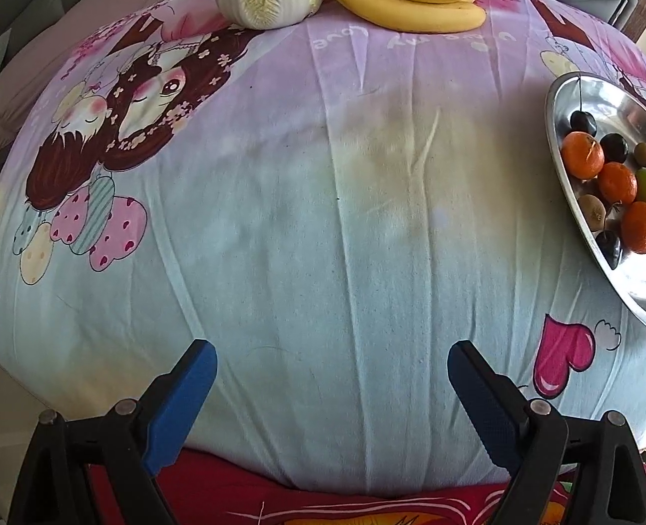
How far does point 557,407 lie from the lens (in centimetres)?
13.4

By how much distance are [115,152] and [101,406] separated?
22.7cm

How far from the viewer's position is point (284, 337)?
171mm

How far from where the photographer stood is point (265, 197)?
196 millimetres

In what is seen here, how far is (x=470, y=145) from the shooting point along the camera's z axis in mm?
188

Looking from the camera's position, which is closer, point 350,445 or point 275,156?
point 350,445

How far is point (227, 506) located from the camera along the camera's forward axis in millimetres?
123

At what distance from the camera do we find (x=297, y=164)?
199 mm

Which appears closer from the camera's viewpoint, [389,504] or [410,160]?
[389,504]

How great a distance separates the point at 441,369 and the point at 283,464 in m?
0.108

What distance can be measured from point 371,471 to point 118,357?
0.188m

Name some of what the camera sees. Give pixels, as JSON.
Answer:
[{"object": "metal bowl", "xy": [616, 109]}]

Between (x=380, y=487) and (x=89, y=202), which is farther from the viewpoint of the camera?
(x=89, y=202)

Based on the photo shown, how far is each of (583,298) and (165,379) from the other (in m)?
0.234

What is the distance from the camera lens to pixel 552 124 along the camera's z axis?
5.98 inches

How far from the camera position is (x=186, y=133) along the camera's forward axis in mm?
221

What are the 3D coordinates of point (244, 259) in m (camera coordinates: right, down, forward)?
(-0.049, -0.002, 0.186)

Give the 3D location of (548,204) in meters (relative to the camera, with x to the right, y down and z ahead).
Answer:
(0.159, -0.041, 0.170)
